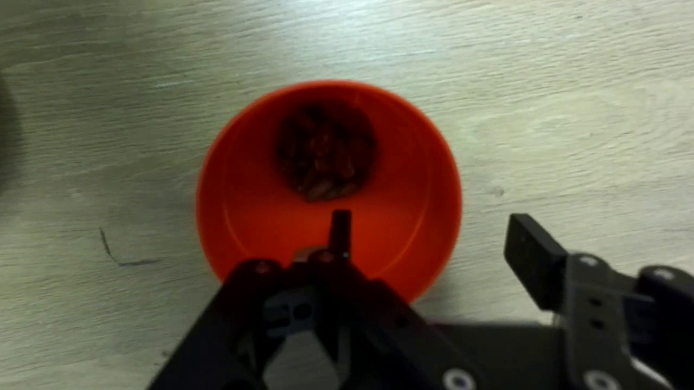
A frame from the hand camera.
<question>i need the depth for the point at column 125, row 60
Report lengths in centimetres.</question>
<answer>22.5 cm</answer>
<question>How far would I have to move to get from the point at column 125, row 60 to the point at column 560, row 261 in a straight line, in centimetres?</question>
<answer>23.9 cm</answer>
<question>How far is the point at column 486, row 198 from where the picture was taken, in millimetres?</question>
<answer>274 mm</answer>
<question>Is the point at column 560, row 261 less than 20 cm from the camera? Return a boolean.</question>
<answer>True</answer>
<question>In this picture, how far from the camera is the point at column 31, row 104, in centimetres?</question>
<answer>22.6 cm</answer>
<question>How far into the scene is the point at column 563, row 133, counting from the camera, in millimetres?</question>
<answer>267 mm</answer>
